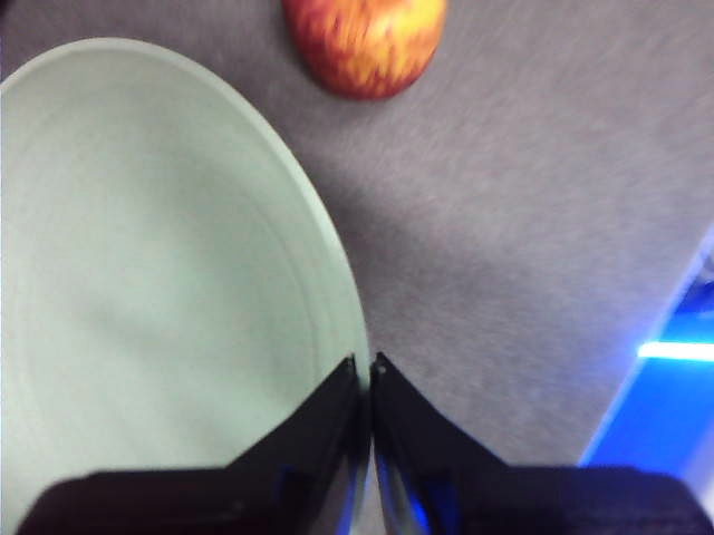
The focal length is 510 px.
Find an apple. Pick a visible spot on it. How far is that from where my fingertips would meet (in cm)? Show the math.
Where the fingertips would meet: at (365, 370), depth ≈ 13.3 cm
Apple: at (365, 38), depth ≈ 21.3 cm
Ahead = object depth - fingertip depth = 21.3 - 13.3 = 8.0 cm
Right of the fingertips ≈ 0.0 cm
Down from the fingertips ≈ -12.3 cm
Straight-line distance = sqrt(ahead^2 + right^2 + down^2) = sqrt(8.0^2 + 0.0^2 + (-12.3)^2) = 14.7 cm
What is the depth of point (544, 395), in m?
0.244
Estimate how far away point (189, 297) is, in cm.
18.0
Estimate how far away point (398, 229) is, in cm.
25.9
